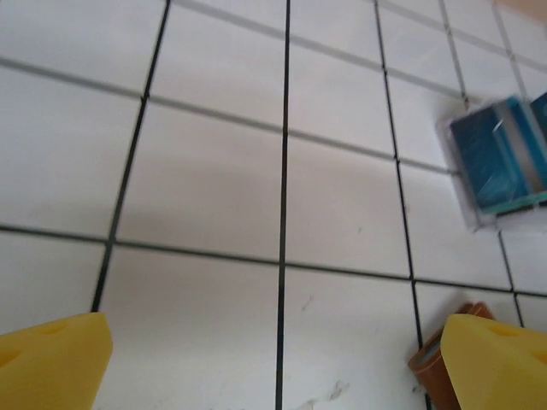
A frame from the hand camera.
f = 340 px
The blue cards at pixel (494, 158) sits 27.5 centimetres from the camera.
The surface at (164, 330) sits 17.5 centimetres from the camera.
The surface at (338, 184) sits 25.0 centimetres from the camera.
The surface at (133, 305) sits 17.5 centimetres from the camera.
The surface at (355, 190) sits 25.3 centimetres from the camera.
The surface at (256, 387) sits 18.0 centimetres from the camera.
